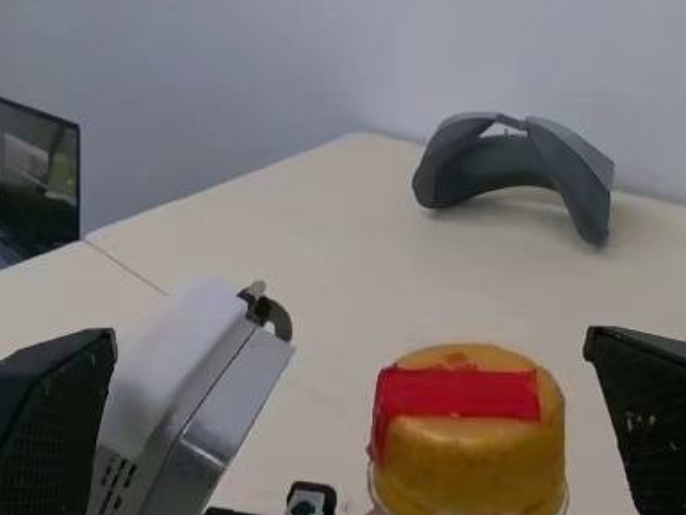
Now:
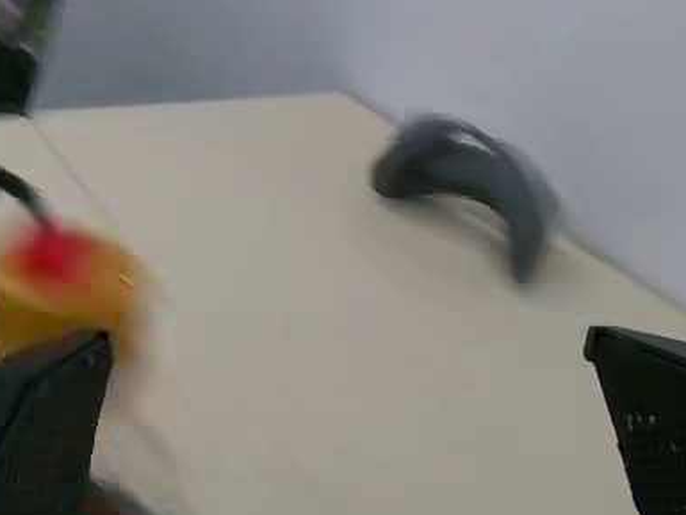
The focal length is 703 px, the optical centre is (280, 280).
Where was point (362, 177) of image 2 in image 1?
[410, 197]
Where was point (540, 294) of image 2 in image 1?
[619, 251]
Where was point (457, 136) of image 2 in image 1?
[485, 130]
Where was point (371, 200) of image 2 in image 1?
[423, 215]
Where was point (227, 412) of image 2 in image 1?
[353, 447]
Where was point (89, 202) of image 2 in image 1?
[160, 295]
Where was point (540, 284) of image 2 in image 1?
[616, 241]
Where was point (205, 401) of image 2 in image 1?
[329, 443]
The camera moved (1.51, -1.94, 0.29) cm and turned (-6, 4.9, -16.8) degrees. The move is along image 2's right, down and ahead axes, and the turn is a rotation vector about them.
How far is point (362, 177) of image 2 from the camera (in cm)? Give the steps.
Same point in image 1: (410, 197)
Lens distortion: small
Without the rotation = (410, 197) rotated by (6, -4.9, 16.8) degrees = (380, 157)
Disparity in y = 157 − 177 = -20 px
Pixels from centre = 157 − 280 = -123 px
Depth = (focal length × move down − pixels from centre × move ahead) ÷ disparity = (703 × (-1.94) − (-123) × 0.29) ÷ (-20) = (-1363.82 − (-35.67)) ÷ (-20) = -1328.15 ÷ (-20) = 66.4 cm
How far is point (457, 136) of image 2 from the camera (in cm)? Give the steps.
Same point in image 1: (485, 130)
Lens distortion: small
Without the rotation = (485, 130) rotated by (6, -4.9, 16.8) degrees = (471, 114)
Disparity in y = 114 − 136 = -22 px
Pixels from centre = 114 − 280 = -166 px
Depth = (focal length × move down − pixels from centre × move ahead) ÷ disparity = (703 × (-1.94) − (-166) × 0.29) ÷ (-22) = (-1363.82 − (-48.14)) ÷ (-22) = -1315.68 ÷ (-22) = 59.8 cm
